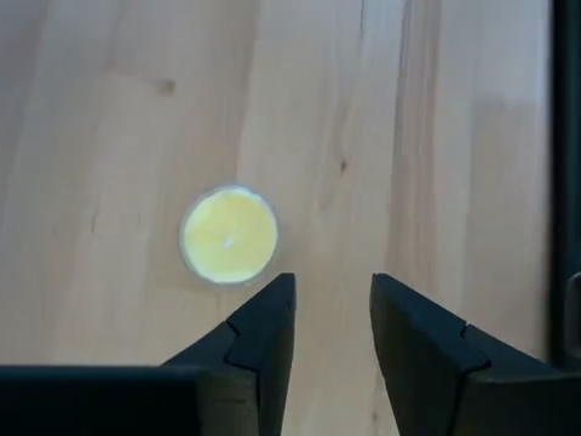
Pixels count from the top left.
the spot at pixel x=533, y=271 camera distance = 23 cm.
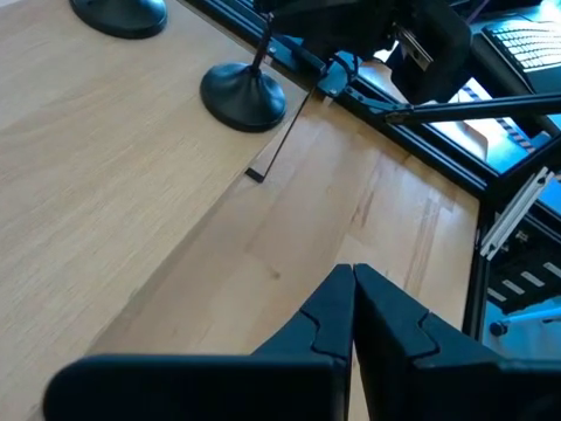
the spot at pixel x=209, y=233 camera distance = 41 cm.
